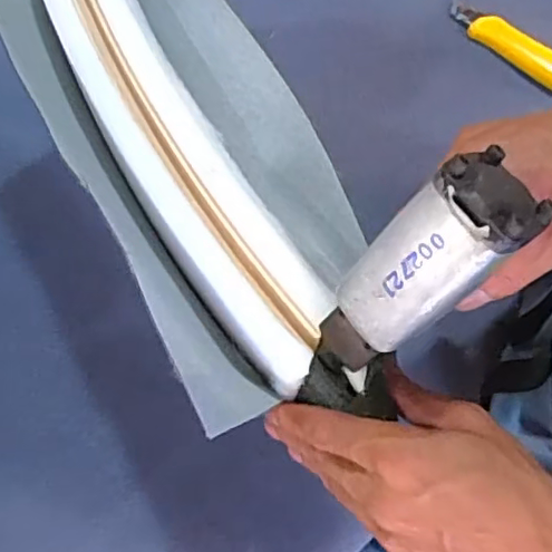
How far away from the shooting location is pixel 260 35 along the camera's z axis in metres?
0.651

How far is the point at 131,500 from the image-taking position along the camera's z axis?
49.9 cm

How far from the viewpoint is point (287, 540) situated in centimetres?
48.8

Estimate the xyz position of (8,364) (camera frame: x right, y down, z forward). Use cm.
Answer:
(-21.2, 6.9, 53.1)

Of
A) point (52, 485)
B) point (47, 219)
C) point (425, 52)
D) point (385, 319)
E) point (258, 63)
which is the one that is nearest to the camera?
point (385, 319)

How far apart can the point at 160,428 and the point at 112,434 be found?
37mm

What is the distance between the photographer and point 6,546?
1.622 feet

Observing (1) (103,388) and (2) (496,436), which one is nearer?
(2) (496,436)

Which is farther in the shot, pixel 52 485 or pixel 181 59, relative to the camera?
pixel 52 485

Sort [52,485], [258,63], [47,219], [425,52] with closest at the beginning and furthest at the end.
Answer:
1. [258,63]
2. [52,485]
3. [47,219]
4. [425,52]

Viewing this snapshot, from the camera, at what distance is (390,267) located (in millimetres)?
276

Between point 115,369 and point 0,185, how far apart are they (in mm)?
200

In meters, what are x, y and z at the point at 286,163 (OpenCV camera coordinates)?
(0.006, -0.067, 0.392)

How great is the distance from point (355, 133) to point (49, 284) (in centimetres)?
30.0

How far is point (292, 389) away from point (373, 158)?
11.93 inches

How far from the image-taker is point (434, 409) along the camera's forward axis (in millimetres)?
338

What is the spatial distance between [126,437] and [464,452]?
0.294m

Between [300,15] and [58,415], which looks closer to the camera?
[58,415]

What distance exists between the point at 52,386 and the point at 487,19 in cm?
52.2

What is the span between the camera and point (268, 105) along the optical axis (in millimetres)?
393

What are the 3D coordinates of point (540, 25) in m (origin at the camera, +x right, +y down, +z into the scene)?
(0.258, -0.246, 0.635)

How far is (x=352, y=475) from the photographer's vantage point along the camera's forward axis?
0.326m

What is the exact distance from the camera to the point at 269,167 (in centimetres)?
39.4
